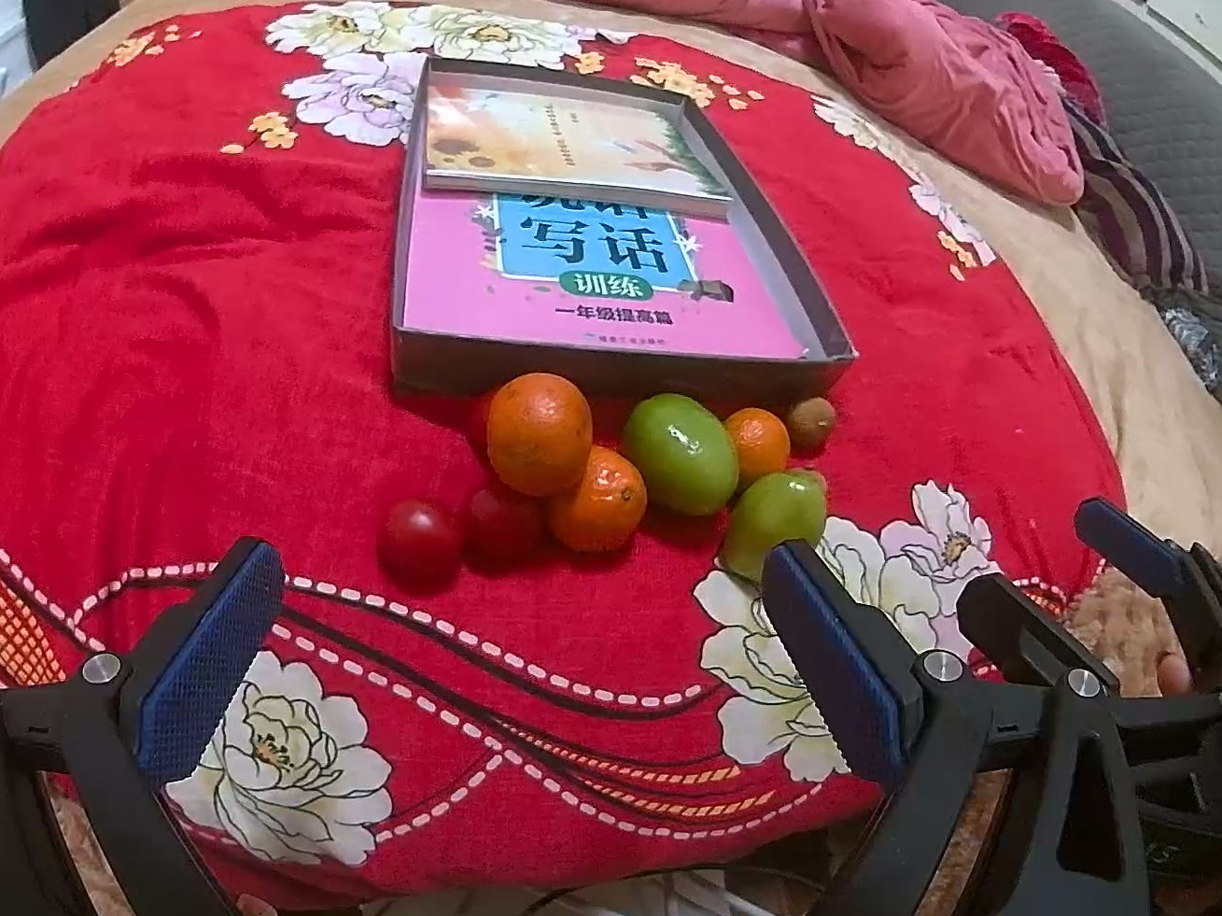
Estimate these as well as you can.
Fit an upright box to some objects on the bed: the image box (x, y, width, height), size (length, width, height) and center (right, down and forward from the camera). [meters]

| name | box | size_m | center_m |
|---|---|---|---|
| green mango | [621, 394, 117, 122] | [0.050, 0.034, 0.026] | [0.026, 0.002, 0.234] |

